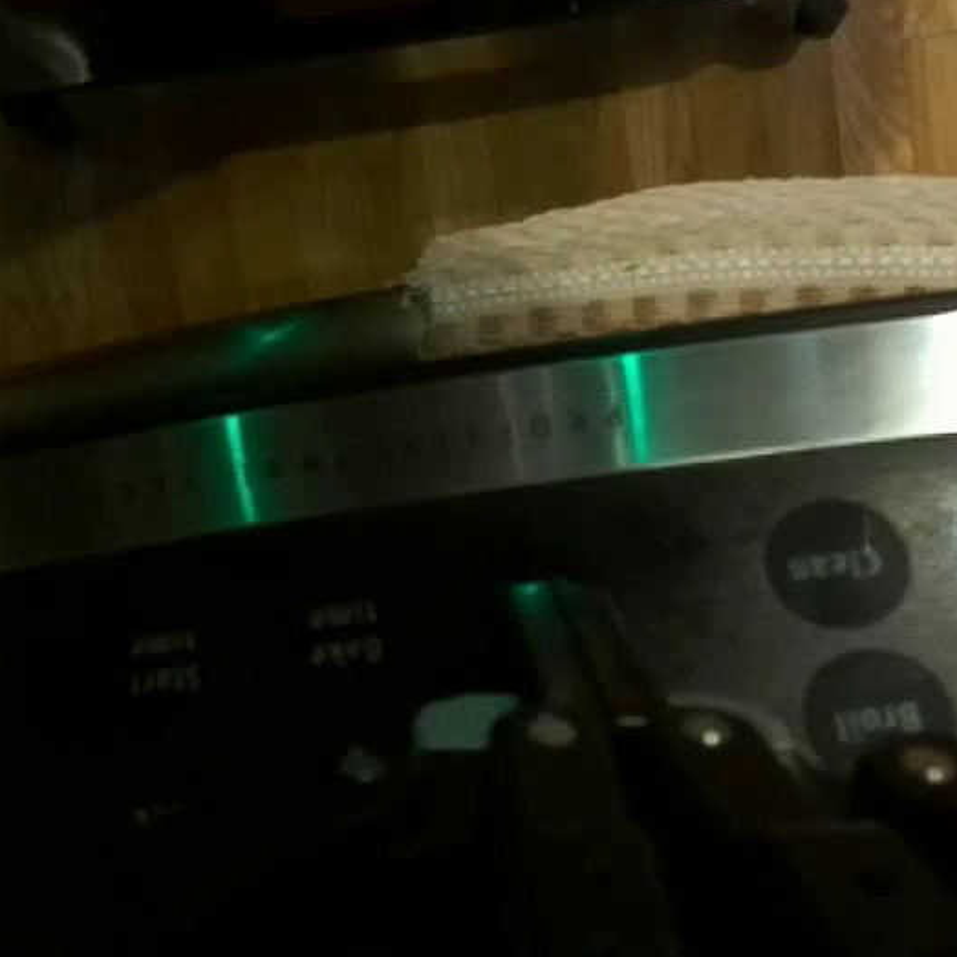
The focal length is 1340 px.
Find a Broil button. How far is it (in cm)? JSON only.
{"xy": [870, 701], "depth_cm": 17.2}
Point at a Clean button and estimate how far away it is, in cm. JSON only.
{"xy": [835, 562], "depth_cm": 18.0}
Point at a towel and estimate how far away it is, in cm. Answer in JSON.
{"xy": [747, 262], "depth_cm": 32.4}
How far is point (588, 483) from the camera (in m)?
0.189
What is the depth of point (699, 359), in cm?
19.3
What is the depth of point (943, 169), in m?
0.996
